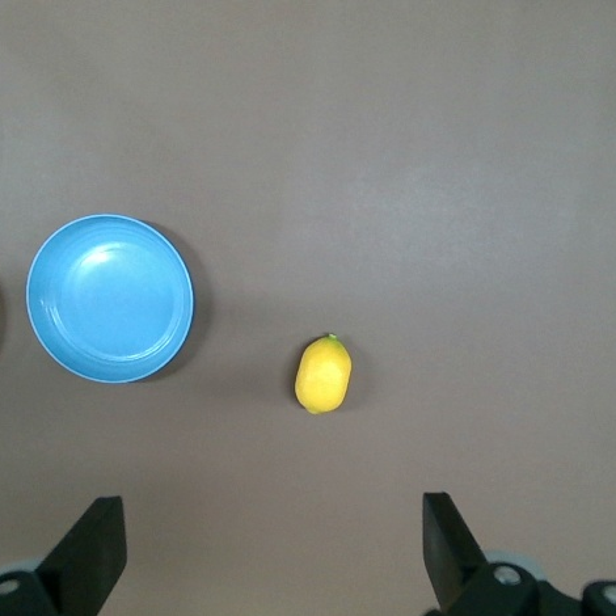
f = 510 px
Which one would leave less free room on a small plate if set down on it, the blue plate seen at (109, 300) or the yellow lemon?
the blue plate
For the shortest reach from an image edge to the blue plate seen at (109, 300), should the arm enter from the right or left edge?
left
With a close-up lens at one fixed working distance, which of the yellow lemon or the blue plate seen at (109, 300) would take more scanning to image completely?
the blue plate
